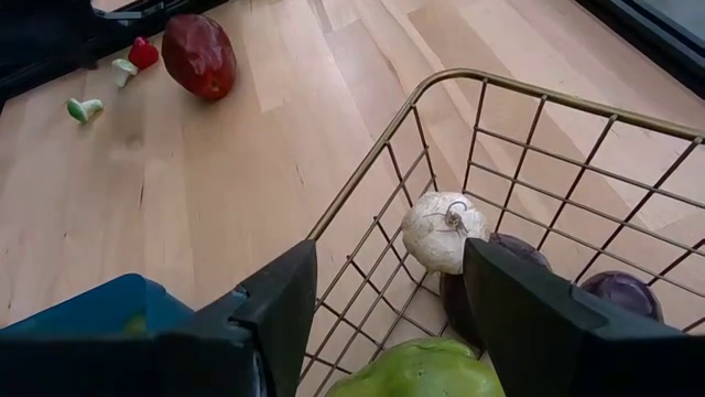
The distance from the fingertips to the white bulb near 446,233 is 2in.
